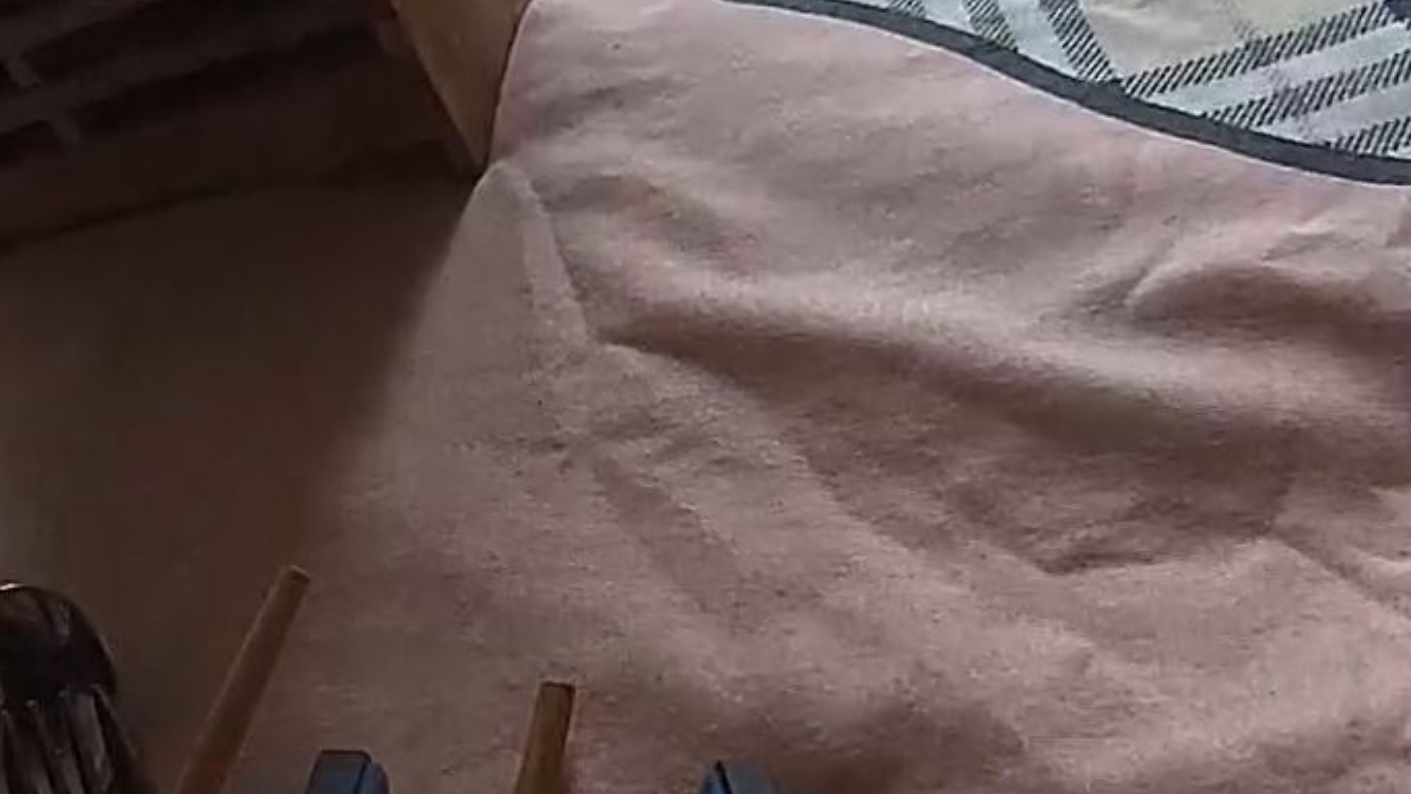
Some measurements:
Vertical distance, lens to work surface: 5.0 inches.
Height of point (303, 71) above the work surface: 1.1 inches.
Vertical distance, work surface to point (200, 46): 1.5 inches.
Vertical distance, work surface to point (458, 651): 0.0 inches.
